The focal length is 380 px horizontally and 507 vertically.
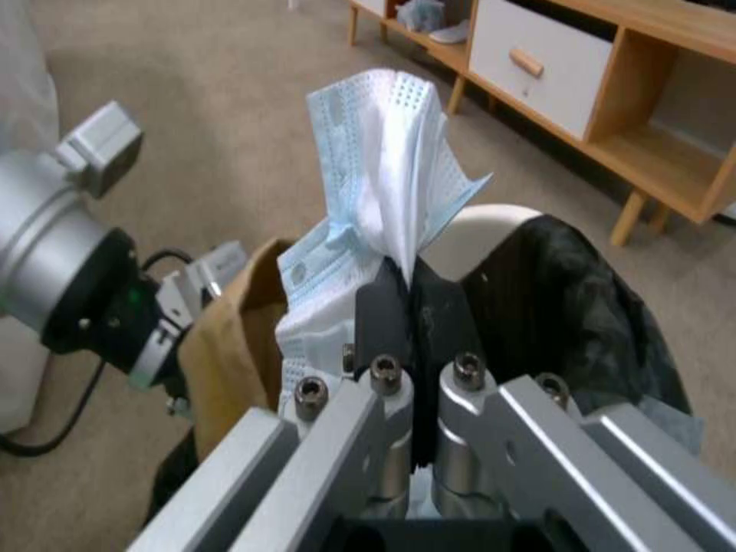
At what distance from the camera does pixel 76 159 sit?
9.54 inches

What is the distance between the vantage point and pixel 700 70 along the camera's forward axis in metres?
0.991

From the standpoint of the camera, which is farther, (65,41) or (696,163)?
(65,41)

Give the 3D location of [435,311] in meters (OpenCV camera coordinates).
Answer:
(0.020, 0.008, 0.112)

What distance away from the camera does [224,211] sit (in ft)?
3.294

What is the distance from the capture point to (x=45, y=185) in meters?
0.218

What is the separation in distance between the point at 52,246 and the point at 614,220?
125.1 cm

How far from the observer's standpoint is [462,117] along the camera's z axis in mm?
1457

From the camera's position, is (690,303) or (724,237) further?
(724,237)

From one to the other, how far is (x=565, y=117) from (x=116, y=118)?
1.081 meters

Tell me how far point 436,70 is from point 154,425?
1.588 m

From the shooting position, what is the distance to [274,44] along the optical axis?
6.094 ft

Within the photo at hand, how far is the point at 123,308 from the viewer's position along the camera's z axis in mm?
241

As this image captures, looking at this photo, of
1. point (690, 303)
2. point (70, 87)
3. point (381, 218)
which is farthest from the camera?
point (70, 87)

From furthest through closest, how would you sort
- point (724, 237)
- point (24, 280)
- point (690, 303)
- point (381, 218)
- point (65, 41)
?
1. point (65, 41)
2. point (724, 237)
3. point (690, 303)
4. point (24, 280)
5. point (381, 218)

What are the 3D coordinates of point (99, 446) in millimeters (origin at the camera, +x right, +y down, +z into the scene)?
(-436, 208, 599)

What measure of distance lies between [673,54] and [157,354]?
1.323m

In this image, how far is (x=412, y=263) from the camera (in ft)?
0.417

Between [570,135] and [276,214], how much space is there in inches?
32.38

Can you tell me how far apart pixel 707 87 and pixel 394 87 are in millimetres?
1271

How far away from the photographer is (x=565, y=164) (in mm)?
1269

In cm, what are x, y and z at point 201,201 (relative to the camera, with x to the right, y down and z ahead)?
(-46.1, -15.4, 102.6)

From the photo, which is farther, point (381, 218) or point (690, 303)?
point (690, 303)
